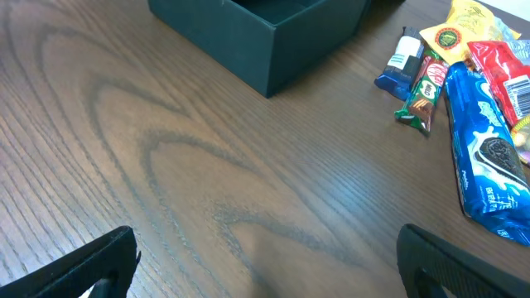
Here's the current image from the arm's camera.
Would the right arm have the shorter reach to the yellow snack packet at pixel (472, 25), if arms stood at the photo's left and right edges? yes
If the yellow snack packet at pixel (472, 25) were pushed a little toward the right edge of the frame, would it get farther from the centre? yes
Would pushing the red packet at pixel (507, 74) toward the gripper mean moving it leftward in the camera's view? yes
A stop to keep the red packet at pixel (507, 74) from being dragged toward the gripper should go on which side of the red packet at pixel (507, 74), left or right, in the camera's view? left
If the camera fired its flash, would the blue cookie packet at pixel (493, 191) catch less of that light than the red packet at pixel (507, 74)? no
